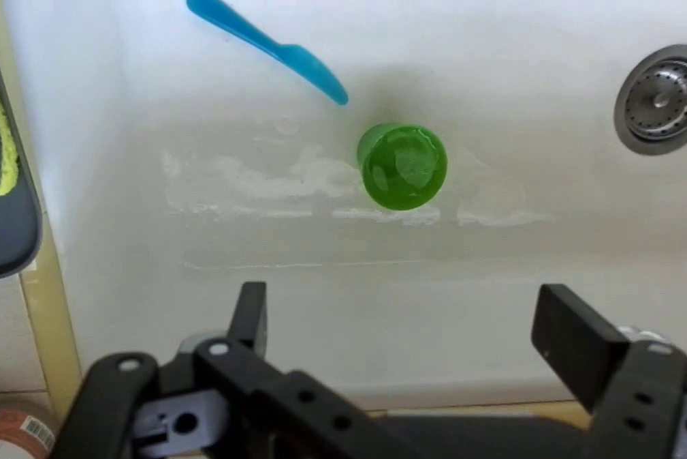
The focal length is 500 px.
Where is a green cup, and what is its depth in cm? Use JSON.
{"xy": [401, 152], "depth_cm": 44.6}
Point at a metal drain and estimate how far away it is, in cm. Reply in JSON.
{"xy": [664, 103], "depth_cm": 51.7}
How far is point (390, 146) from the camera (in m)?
0.45
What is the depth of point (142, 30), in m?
0.44
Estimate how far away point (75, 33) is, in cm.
36.7
